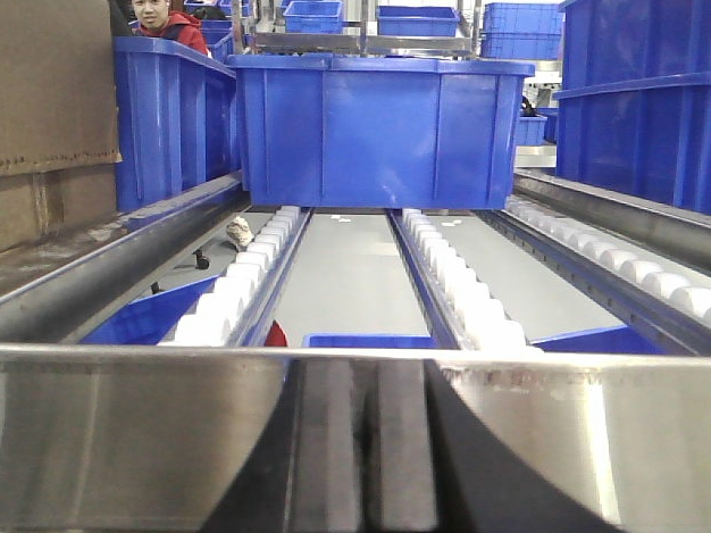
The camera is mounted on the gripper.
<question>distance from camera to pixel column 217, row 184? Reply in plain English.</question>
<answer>It's 68.4cm away.</answer>
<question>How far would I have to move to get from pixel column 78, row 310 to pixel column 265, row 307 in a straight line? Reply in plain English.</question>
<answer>It comes to 11.6cm.</answer>
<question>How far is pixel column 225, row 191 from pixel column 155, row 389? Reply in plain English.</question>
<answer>I'd say 49.8cm.</answer>
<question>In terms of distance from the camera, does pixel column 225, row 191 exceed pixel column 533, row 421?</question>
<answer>yes</answer>
